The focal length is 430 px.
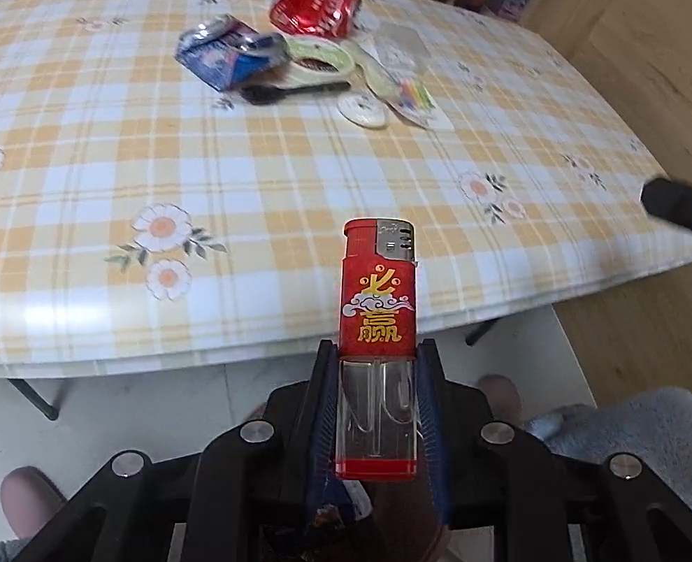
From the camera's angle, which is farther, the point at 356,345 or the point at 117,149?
the point at 117,149

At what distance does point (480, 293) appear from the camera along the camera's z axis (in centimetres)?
31.8

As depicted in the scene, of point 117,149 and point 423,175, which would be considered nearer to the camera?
point 117,149

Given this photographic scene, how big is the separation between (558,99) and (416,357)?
0.619 metres

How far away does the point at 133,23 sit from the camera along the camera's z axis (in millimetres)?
375

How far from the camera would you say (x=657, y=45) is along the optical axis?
2.000 feet

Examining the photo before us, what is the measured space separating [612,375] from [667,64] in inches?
27.32

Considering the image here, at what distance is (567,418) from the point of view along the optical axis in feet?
1.516

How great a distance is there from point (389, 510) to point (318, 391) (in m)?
0.585

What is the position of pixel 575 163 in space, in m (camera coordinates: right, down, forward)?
(0.283, -0.140, 0.462)

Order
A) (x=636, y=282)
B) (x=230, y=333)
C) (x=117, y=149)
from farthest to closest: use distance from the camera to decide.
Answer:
1. (x=636, y=282)
2. (x=117, y=149)
3. (x=230, y=333)

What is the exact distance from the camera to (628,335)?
791 millimetres

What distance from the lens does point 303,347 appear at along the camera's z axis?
27.1 centimetres

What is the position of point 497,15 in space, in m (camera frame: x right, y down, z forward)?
(0.342, -0.604, 0.805)

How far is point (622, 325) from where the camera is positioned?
2.648 feet

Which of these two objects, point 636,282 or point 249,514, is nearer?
point 249,514

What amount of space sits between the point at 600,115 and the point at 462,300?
0.537 metres

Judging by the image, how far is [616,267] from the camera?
391 mm

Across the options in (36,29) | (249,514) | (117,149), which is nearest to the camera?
(249,514)

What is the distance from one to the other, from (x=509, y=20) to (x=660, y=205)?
3.029 feet

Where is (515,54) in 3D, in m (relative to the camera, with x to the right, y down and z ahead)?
(0.286, -0.381, 0.617)

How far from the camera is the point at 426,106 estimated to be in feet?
1.361

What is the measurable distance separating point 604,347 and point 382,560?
2.269ft
